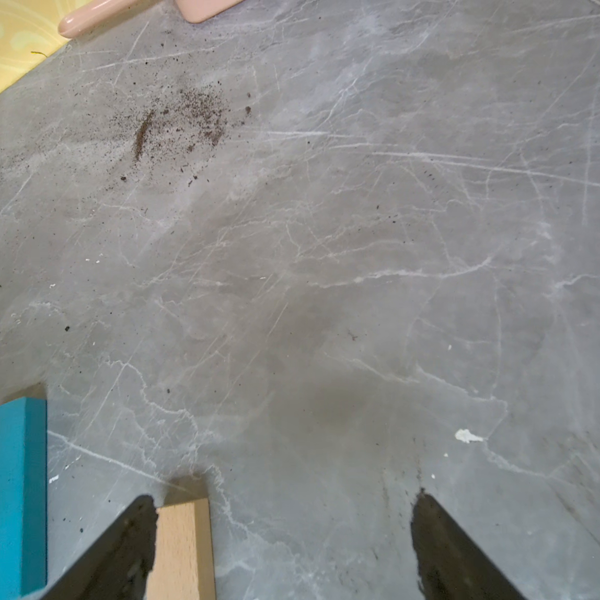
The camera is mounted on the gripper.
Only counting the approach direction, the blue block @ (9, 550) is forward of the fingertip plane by 4.3 cm.
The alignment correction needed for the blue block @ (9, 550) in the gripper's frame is 13.3 cm left and 8.7 cm down.
